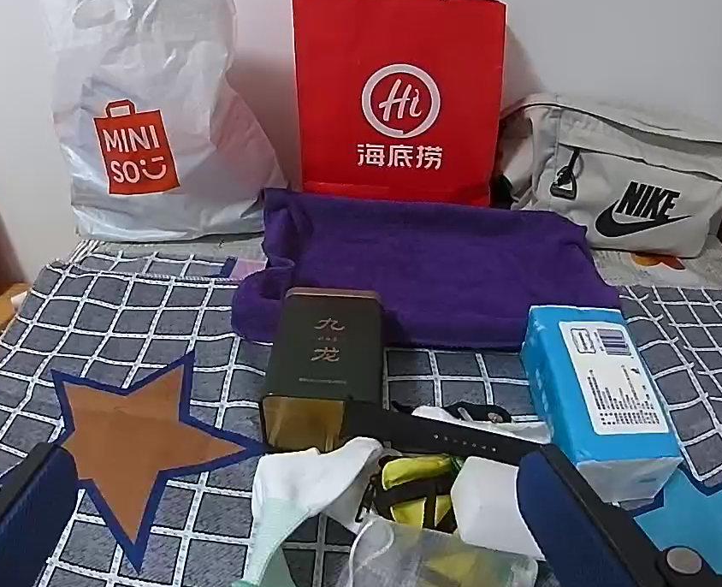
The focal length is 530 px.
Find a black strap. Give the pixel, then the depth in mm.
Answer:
(443, 435), 321 mm

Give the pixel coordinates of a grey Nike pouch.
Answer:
(624, 186)

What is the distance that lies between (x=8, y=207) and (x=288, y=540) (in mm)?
759

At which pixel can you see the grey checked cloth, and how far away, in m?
(154,293), 0.506 m

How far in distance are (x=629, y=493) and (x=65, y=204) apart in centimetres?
83.6

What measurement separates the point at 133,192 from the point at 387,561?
0.445 metres

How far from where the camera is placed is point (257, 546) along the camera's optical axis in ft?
0.817

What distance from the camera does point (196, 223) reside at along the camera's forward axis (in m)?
0.558

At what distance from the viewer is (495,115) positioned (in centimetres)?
55.6

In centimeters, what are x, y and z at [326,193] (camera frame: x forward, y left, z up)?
(61.9, 4.0, 11.9)

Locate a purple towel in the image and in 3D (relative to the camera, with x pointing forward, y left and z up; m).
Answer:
[427, 261], at (0.571, -0.072, 0.035)

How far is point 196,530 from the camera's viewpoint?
302mm

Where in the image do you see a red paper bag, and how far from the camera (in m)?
[397, 98], 0.546 m

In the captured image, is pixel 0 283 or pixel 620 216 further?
pixel 0 283

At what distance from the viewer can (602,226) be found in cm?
60.2

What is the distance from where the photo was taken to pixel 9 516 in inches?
2.73

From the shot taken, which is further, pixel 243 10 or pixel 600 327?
pixel 243 10

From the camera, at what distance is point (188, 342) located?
45.5 centimetres

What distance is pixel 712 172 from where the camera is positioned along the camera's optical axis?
577mm

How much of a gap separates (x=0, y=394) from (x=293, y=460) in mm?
278

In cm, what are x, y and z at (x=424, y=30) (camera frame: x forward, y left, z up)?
(50.3, -7.3, 27.6)

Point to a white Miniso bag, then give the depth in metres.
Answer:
(154, 105), 0.459 metres
